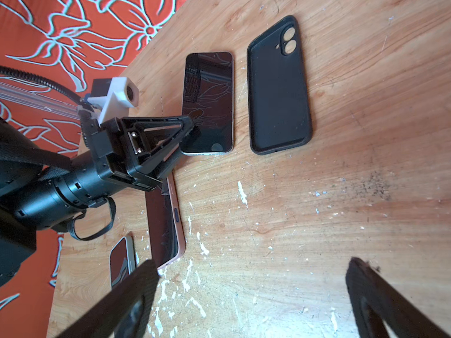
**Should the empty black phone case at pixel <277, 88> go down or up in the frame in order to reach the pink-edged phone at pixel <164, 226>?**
down

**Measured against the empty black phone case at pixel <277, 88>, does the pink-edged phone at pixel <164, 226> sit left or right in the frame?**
left

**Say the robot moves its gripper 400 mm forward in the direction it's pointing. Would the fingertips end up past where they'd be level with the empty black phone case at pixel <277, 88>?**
yes

